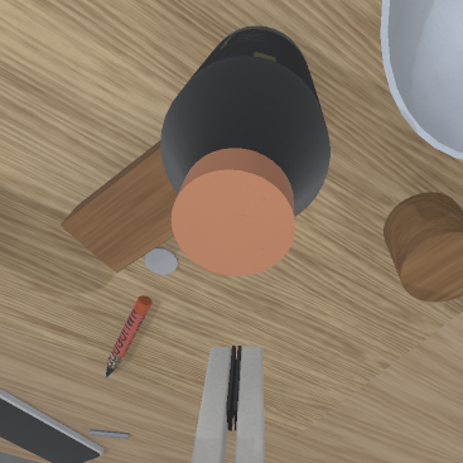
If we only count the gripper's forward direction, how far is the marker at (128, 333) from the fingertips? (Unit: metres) 0.145 meters along the approach axis.
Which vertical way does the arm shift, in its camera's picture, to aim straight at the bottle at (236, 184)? Camera frame says up.
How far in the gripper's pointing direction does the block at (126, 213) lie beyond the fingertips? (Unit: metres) Still 0.109 meters.
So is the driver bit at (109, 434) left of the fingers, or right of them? Confirmed: left.
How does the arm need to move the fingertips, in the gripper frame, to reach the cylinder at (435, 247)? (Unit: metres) Head 0.105 meters to the right, 0.004 meters up and 0.082 meters forward.
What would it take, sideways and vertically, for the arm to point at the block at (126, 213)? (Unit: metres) Shift it 0.070 meters to the left and 0.016 meters up.
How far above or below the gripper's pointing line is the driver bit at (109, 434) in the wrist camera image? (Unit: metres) 0.265 meters down.
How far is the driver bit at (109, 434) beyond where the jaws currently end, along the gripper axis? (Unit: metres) 0.186 meters.
